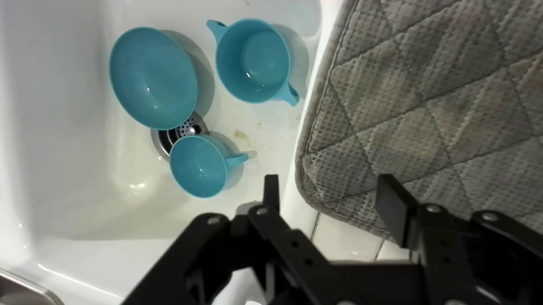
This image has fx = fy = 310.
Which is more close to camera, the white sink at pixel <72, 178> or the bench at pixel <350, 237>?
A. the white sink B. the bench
B.
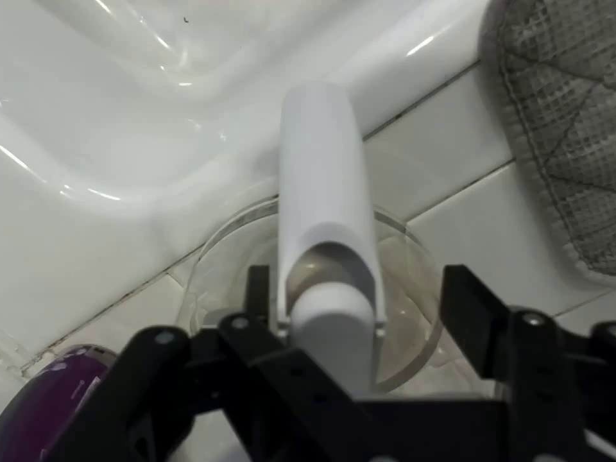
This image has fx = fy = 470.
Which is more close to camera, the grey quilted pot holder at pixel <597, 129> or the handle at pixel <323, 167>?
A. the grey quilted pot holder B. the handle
B.
